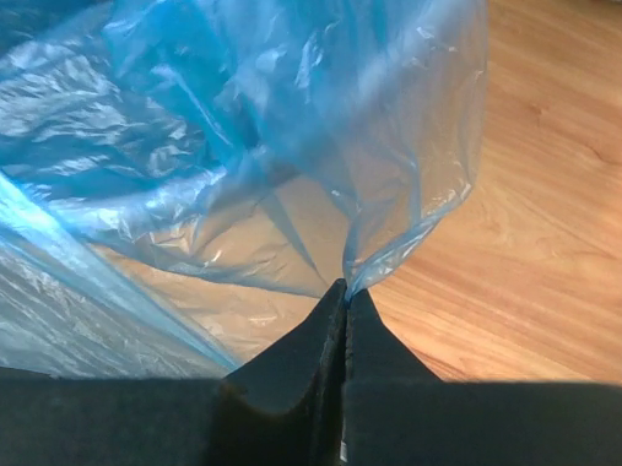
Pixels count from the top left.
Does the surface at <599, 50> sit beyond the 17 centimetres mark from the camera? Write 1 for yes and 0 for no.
1
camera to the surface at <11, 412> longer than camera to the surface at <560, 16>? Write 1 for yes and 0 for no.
0
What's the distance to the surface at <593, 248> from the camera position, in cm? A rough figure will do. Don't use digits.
Thirty-five centimetres
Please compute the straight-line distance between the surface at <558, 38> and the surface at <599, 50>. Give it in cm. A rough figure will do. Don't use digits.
Three centimetres
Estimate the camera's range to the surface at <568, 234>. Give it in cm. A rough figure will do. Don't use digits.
Thirty-five centimetres
